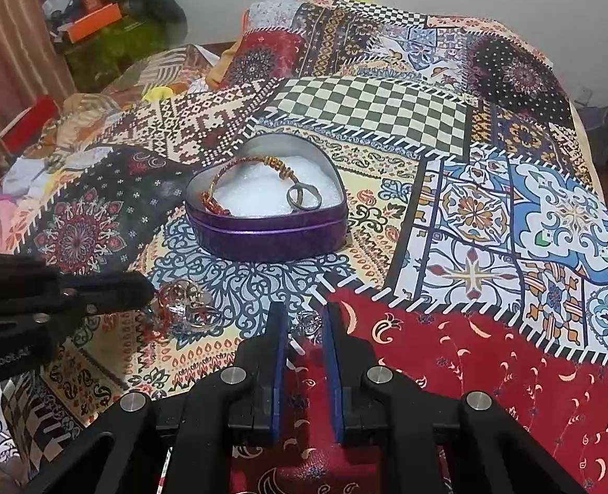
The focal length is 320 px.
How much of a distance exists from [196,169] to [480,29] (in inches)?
28.47

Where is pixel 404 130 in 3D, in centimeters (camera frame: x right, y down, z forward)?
(9.6, -11.0, 28.3)

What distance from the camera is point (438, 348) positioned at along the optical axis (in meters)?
0.137

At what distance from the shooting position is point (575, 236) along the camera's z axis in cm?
20.0

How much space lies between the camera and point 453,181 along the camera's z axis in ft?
0.797

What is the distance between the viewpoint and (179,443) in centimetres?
5.5

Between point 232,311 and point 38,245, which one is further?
point 38,245

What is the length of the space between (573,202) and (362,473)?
0.280 metres

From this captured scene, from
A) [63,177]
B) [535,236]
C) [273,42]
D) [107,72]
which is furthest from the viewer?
[107,72]

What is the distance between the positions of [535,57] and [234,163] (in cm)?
76.2

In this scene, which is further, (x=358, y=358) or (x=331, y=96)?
(x=331, y=96)

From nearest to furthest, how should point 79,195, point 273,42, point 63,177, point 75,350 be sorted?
point 75,350, point 79,195, point 63,177, point 273,42

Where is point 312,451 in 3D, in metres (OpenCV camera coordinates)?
(0.003, 0.075, 0.102)

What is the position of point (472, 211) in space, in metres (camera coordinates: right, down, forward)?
(0.131, -0.027, 0.227)

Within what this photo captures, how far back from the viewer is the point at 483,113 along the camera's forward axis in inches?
11.96

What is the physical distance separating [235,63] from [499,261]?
0.647 metres

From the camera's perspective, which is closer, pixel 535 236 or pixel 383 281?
pixel 383 281

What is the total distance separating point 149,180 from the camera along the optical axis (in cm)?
26.5

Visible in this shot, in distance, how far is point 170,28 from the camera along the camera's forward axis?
1392mm

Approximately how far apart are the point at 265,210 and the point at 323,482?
15.0 centimetres

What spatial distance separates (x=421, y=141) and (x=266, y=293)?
20.6 cm

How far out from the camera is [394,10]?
0.649 meters

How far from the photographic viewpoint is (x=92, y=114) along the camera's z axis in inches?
30.22
